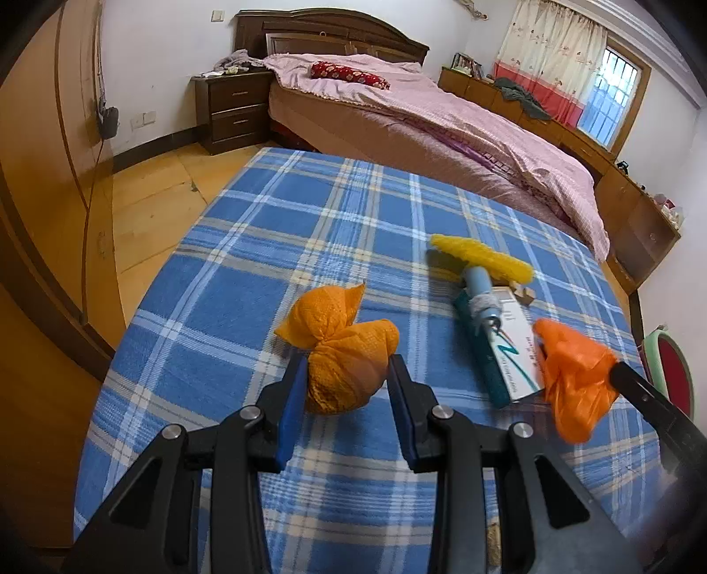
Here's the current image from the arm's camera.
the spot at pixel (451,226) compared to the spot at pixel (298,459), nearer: the spot at pixel (298,459)
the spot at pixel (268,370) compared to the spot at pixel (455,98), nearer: the spot at pixel (268,370)
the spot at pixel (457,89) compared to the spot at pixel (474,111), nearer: the spot at pixel (474,111)
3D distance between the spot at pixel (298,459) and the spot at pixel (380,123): 112 cm
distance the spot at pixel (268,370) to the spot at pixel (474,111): 194 cm
